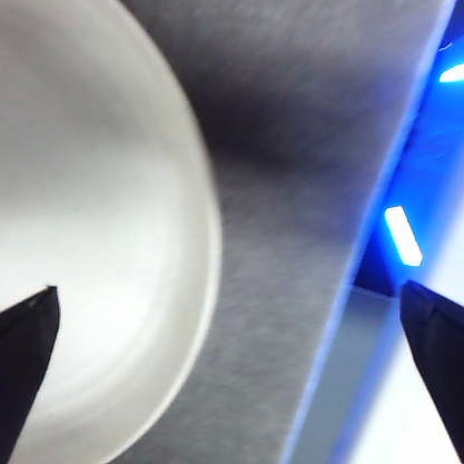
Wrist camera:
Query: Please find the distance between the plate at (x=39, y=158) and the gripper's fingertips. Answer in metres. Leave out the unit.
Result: 0.093
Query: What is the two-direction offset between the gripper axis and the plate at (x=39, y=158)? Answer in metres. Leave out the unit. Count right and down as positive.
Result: (-0.066, -0.023)
